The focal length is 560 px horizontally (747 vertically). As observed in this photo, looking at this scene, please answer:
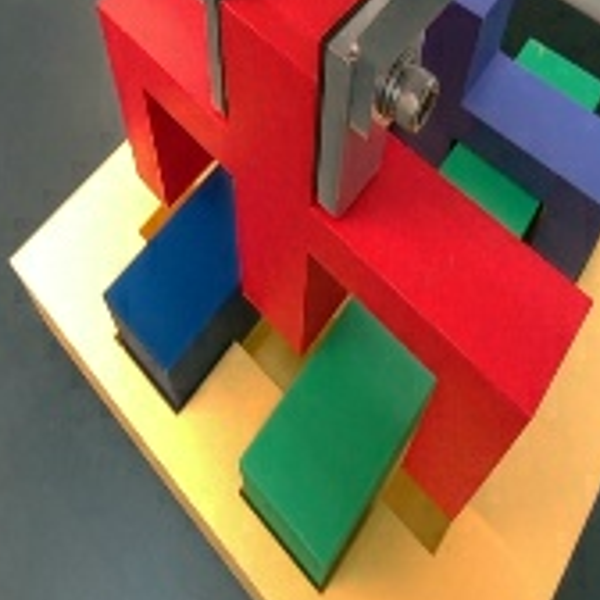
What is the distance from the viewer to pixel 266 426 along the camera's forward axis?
0.190 metres

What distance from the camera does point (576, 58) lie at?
13.57 inches

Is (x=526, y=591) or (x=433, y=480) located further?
(x=526, y=591)

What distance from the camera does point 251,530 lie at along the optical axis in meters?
0.204

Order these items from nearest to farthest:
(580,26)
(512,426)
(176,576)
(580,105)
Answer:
(512,426), (580,105), (176,576), (580,26)

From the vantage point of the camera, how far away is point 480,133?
228 mm

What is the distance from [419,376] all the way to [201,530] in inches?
4.35

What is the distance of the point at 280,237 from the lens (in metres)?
0.166

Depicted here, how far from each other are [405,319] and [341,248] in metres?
0.021

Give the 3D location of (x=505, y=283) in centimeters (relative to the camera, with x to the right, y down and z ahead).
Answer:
(4.9, -0.3, 13.7)

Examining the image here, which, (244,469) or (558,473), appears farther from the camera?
(558,473)

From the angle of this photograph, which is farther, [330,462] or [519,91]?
[519,91]

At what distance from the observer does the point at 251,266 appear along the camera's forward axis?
192 mm

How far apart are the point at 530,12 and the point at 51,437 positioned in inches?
13.25

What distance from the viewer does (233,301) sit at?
0.214 m

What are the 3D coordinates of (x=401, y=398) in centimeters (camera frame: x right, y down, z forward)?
(3.4, 2.5, 19.4)

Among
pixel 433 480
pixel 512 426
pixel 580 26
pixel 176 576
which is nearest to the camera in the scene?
pixel 512 426

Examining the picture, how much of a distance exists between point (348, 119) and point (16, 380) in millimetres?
232

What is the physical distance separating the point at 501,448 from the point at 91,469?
0.646 ft

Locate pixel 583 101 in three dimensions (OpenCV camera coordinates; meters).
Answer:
(0.124, -0.065, 0.246)

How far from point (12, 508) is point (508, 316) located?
0.232m

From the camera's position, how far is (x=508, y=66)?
23.2 centimetres

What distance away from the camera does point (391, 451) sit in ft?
0.615
